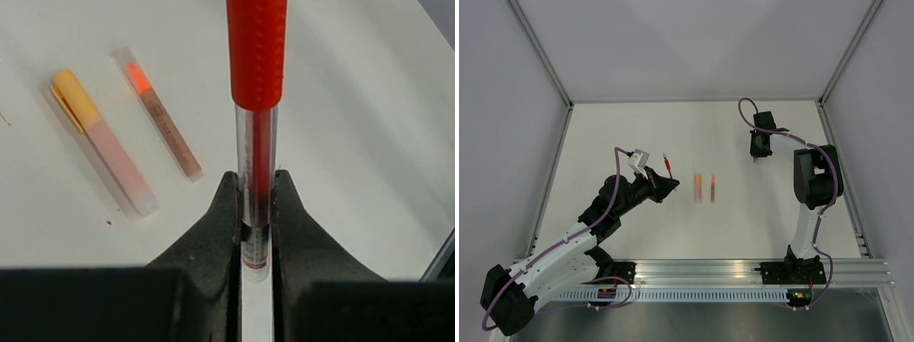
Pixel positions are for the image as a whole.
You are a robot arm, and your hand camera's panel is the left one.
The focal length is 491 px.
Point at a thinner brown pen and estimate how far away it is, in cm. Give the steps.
Pixel: (158, 133)
Edge pixels: (120, 51), (197, 179)
Span in pixels = sqrt((197 - 120)^2 + (179 - 51)^2) = 149 px
True span ≈ 12.1 cm
Depth = focal length * true span / span in pixels = 491 * 12.1 / 149 = 39.9 cm
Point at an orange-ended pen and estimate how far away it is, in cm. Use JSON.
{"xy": [102, 141], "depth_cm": 33.9}
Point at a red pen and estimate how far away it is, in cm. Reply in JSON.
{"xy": [256, 32], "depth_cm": 8.9}
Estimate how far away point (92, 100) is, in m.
0.341
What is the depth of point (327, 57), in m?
0.534
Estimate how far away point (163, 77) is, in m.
0.404
